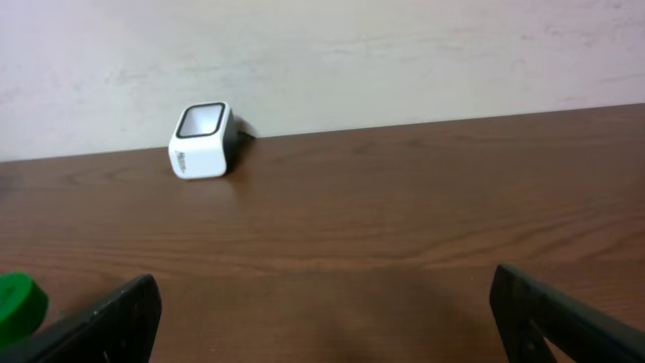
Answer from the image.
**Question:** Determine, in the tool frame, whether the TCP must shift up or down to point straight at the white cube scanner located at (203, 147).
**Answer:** Move down.

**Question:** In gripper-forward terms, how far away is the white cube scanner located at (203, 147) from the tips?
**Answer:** Roughly 0.377 m ahead of the tips.

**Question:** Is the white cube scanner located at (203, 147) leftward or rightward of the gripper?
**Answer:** From what I can see, left.

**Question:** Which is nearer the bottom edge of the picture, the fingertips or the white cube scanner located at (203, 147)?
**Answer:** The fingertips are nearer the bottom of the picture than the white cube scanner located at (203, 147).

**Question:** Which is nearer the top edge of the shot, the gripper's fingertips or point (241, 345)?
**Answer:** The gripper's fingertips are nearer the top of the shot than point (241, 345).

